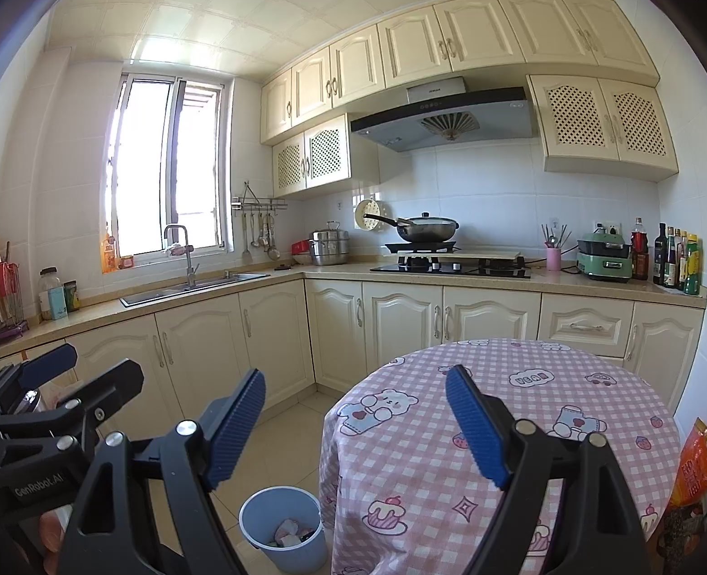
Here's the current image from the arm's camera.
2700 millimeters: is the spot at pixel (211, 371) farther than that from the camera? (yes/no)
No
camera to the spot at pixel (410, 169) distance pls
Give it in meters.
~1.667 meters
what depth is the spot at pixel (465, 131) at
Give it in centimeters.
~124.6 centimeters
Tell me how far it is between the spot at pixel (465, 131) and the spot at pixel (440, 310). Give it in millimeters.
~977 millimeters
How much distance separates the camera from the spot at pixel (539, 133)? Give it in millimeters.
~1032 millimeters
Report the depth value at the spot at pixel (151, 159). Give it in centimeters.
~134.1 centimeters
